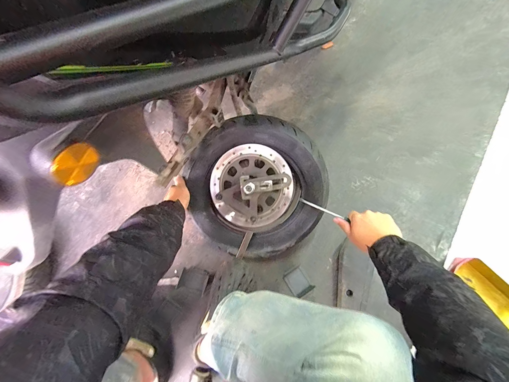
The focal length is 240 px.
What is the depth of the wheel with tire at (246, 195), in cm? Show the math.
Endpoints: (182, 174), (327, 174)
Actual size ≈ 40.6 cm
Apparent size = 327 − 182 = 145 px
Depth = focal length × actual size / apparent size = 240 × 40.6 / 145 = 67.2 cm
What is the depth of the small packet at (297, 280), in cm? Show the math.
Endpoints: (288, 271), (309, 297)
Actual size ≈ 10.4 cm
Apparent size = √((309 − 288)² + (297 − 271)²) = 33 px
Depth = focal length × actual size / apparent size = 240 × 10.4 / 33 = 75.6 cm
